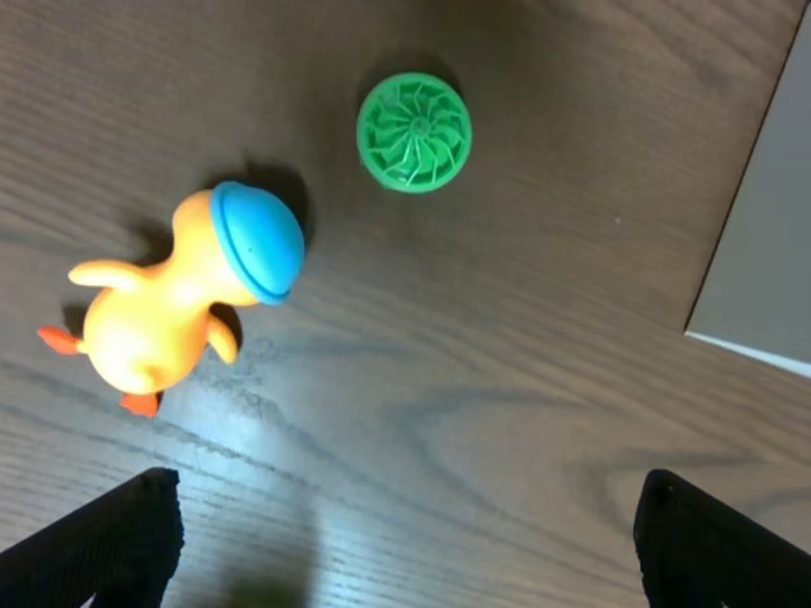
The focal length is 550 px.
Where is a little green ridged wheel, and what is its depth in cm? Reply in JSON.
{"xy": [414, 125], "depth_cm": 23.8}
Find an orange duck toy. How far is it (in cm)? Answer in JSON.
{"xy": [234, 264], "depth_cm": 21.3}
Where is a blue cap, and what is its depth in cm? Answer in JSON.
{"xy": [255, 225], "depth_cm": 21.6}
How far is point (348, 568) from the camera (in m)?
0.289
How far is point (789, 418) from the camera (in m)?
0.317
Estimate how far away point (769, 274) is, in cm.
25.3
